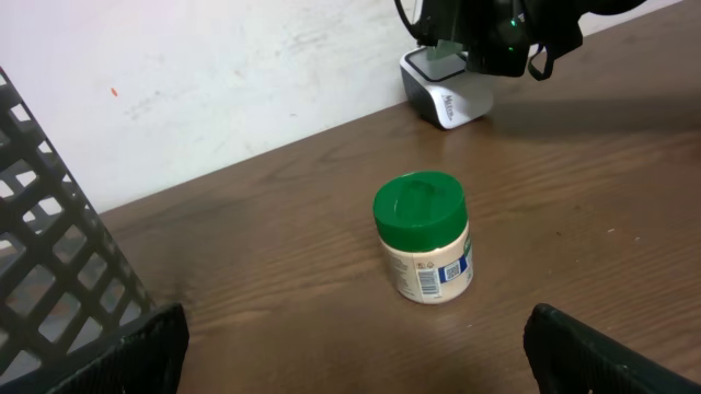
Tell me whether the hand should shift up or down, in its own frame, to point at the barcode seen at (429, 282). Down
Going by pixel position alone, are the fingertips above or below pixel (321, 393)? Above
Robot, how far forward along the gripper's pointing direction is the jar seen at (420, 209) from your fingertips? 146mm
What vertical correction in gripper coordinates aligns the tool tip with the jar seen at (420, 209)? Down: 43mm
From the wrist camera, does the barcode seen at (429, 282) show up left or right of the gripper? Right
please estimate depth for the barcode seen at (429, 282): 260mm
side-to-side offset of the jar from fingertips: Right: 47mm
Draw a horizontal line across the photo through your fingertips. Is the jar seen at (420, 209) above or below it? Above
